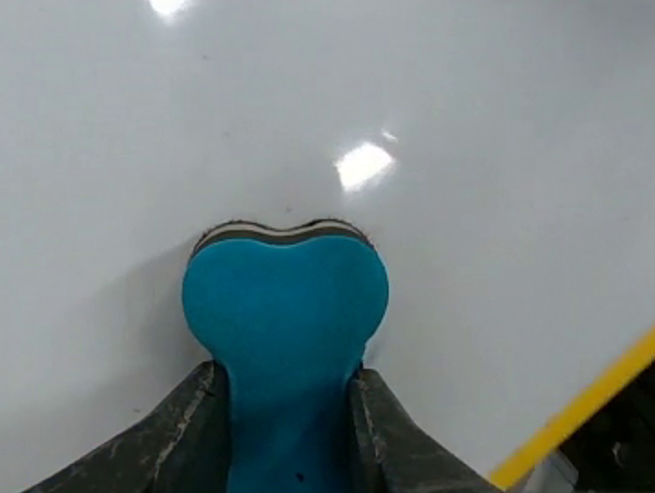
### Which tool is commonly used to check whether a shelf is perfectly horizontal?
A spirit level

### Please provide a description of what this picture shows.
A dark two-fingered gripper is holding a blue object with a rounded, two-lobed end, which appears to be an eraser.

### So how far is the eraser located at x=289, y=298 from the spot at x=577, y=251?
About 6.9 cm.

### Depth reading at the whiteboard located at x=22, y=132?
About 14.3 cm.

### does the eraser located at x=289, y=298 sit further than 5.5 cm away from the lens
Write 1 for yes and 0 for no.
1

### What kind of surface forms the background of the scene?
A glossy, white or light grey surface

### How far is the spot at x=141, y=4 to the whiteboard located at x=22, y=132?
About 3.4 cm.

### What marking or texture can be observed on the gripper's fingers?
The dark fingers bear pale scuffs and scratches.

